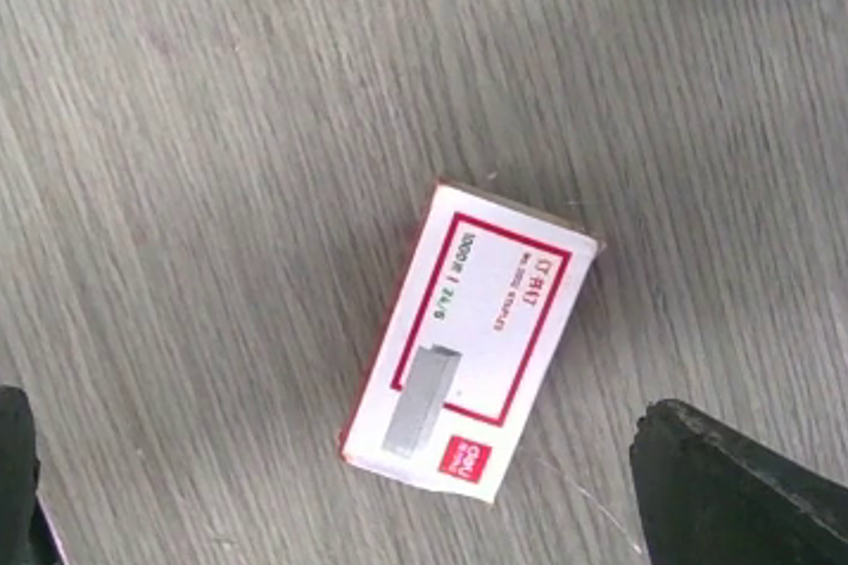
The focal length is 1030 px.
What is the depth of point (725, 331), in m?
0.237
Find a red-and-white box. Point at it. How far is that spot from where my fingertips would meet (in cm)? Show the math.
Where the fingertips would meet: at (330, 422), depth ≈ 14.9 cm
Red-and-white box: at (500, 259), depth ≈ 22.2 cm
Forward = object depth - fingertip depth = 22.2 - 14.9 = 7.3 cm
Right of the fingertips ≈ 3.5 cm
Down from the fingertips ≈ -2.6 cm
Distance = sqrt(forward^2 + right^2 + down^2) = sqrt(7.3^2 + 3.5^2 + (-2.6)^2) = 8.5 cm
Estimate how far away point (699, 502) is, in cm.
12.2
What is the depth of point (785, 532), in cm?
9.9
